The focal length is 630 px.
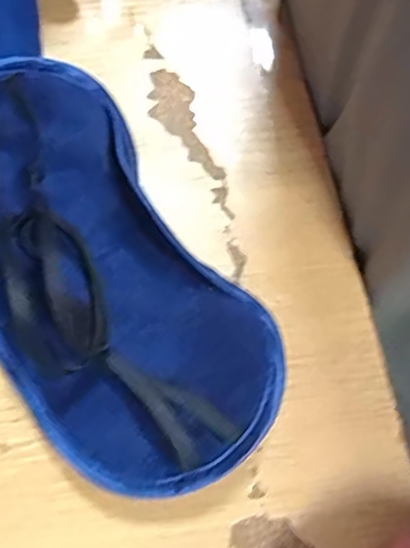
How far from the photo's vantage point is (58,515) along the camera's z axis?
22.2cm

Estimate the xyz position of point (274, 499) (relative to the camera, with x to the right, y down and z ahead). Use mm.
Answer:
(25, 83, 233)

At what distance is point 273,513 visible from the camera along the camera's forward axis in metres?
0.23

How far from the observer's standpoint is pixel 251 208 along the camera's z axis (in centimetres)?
27.2

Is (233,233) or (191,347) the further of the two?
(233,233)

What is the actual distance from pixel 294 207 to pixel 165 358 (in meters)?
0.09

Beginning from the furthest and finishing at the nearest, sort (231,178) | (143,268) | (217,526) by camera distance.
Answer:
(231,178), (143,268), (217,526)

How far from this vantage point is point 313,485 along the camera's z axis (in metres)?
0.24

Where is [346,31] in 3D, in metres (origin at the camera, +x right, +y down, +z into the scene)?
(0.055, -0.094, 0.251)

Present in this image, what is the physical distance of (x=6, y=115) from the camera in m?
0.24

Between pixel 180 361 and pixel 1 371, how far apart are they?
0.07 meters

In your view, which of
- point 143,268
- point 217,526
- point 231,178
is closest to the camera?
point 217,526

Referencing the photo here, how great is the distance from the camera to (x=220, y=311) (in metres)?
0.24

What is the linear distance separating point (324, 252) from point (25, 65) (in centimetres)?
14.1

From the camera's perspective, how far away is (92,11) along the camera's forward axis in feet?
0.98

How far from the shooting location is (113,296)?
0.798 feet

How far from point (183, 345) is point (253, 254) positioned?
0.05 meters

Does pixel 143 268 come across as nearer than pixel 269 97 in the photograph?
Yes

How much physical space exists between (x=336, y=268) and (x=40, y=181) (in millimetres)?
127

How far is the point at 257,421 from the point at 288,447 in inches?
0.97

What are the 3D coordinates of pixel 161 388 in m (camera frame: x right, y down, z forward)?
(-0.016, 0.042, 0.231)

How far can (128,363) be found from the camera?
0.767 ft
